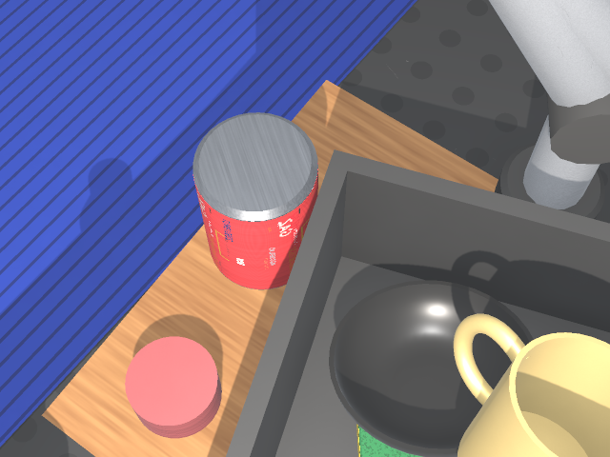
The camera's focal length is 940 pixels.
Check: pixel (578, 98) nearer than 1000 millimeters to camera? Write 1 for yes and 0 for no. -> 1
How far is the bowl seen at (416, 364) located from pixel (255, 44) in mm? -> 1072
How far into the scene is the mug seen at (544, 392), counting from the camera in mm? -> 501
